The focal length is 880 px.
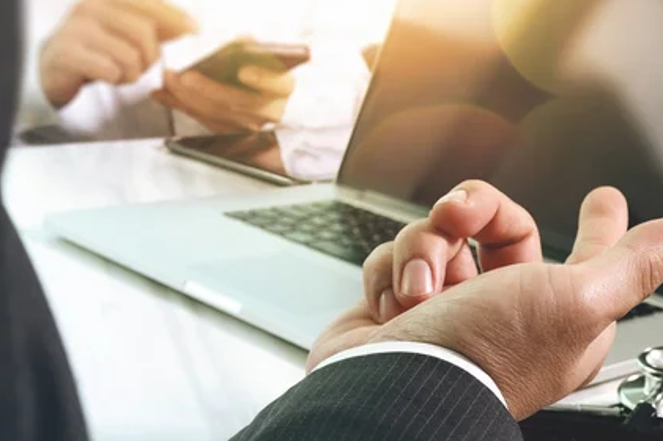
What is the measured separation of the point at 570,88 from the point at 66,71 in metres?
0.67

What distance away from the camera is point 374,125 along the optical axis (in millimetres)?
821

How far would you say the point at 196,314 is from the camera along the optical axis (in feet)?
1.84

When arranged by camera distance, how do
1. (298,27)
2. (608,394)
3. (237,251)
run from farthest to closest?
(298,27) → (237,251) → (608,394)

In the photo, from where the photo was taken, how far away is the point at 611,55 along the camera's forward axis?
0.65 metres

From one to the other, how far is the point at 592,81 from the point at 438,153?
0.16 m

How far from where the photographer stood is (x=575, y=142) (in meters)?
0.67

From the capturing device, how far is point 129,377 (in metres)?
0.47

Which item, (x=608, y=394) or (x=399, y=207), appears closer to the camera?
(x=608, y=394)

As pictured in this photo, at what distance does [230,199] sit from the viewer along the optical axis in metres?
0.79

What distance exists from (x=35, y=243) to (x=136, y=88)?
23.1 inches

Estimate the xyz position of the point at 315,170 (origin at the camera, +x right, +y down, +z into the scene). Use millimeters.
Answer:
(-17, -55, 974)

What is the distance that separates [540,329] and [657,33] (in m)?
0.34

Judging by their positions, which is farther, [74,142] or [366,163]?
[74,142]

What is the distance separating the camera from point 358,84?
3.97 ft

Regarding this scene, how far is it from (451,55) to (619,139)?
0.19m

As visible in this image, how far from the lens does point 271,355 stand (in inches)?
20.0

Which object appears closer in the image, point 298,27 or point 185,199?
point 185,199

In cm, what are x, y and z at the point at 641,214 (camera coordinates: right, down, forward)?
(22, 0, 62)

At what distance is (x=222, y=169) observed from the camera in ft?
3.24

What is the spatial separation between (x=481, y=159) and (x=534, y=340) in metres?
0.39

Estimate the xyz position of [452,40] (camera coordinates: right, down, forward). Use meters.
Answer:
(0.10, -0.16, 0.77)

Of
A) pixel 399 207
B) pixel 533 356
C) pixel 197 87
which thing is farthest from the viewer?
pixel 197 87
